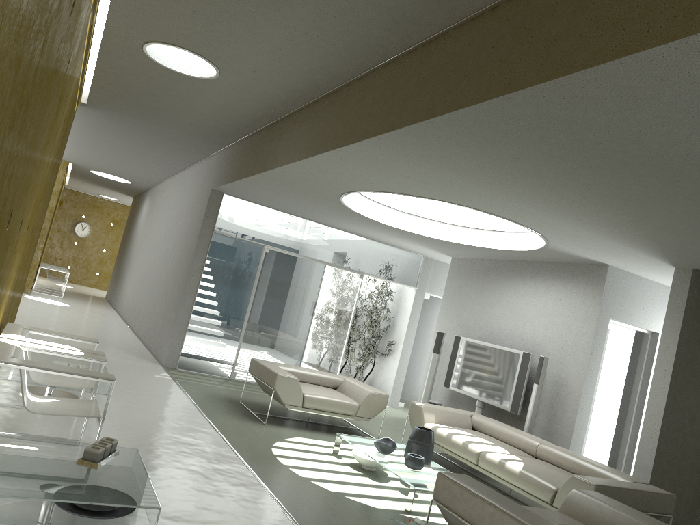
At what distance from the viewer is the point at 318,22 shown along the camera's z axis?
4.17 meters

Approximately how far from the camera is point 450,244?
864 cm

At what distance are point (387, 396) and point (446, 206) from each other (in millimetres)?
2433

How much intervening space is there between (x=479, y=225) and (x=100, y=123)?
19.4ft

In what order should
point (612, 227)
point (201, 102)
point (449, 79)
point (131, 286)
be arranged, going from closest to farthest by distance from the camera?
point (449, 79) < point (612, 227) < point (201, 102) < point (131, 286)

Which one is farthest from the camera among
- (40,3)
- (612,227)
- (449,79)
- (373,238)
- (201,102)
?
(373,238)

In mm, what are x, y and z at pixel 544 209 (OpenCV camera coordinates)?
(1703, -464, 5308)

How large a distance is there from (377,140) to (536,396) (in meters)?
4.16

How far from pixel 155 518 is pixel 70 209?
21.3 m

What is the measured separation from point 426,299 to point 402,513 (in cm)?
645

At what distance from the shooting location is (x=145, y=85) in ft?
22.0

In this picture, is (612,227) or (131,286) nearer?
(612,227)

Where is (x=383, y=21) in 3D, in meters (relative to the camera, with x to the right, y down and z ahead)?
(0.22, -1.57, 3.94)

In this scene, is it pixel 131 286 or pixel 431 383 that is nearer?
pixel 431 383

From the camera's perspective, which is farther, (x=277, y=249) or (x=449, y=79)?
(x=277, y=249)

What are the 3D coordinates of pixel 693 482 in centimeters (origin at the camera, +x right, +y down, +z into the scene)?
(359, 230, 633)

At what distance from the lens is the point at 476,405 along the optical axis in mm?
8220

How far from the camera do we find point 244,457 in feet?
17.0

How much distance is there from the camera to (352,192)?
260 inches

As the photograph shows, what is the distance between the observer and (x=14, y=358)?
11.9 feet

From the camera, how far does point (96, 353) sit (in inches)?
177

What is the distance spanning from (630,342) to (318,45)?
550 cm

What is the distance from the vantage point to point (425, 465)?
18.6ft
